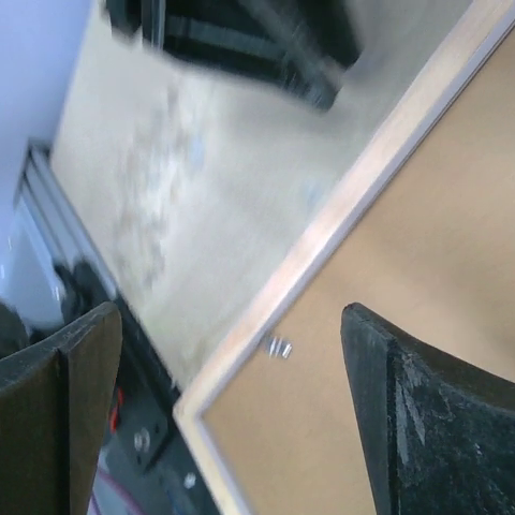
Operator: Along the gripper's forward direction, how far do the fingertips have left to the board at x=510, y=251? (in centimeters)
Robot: Approximately 3.5 cm.
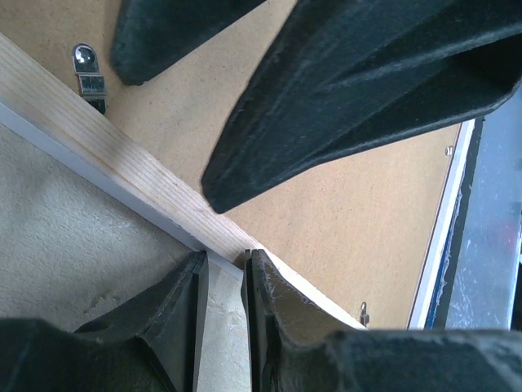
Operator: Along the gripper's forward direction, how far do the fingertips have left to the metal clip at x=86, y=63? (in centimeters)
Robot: Approximately 2.4 cm.
